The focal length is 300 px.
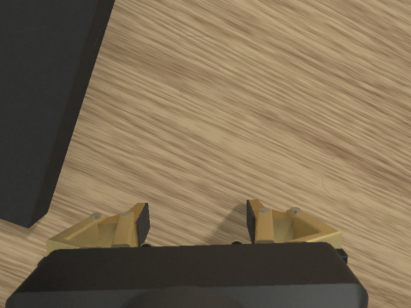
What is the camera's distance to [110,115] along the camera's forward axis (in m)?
0.16

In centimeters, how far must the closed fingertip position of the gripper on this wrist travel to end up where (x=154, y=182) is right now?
3.0

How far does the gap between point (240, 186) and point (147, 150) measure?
57mm

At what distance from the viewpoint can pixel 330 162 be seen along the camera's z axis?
0.548ft

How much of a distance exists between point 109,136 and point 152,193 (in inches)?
1.59

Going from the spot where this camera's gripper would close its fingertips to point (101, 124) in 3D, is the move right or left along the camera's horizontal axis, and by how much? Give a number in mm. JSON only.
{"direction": "left", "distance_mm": 52}

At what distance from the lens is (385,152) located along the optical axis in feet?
0.54

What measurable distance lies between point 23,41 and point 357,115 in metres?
0.17

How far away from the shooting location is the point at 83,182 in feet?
0.56

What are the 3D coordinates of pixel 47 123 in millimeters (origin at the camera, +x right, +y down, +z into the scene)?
(-75, -14, 141)

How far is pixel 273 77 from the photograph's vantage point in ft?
0.51

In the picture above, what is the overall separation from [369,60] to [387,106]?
2.7cm

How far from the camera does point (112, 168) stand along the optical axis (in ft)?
0.55

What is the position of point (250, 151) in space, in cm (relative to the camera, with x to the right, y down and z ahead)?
(2.5, -0.1, 16.5)

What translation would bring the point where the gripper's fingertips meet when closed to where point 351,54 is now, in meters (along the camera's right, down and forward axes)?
(0.080, -0.086, -0.014)

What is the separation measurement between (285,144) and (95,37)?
0.11 meters

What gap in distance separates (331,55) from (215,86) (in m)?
0.06

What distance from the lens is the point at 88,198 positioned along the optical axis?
0.17 metres

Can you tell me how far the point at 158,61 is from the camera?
15.4cm

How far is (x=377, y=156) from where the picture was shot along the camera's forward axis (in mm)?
166

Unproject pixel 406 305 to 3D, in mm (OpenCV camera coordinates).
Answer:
(130, 99, 190)
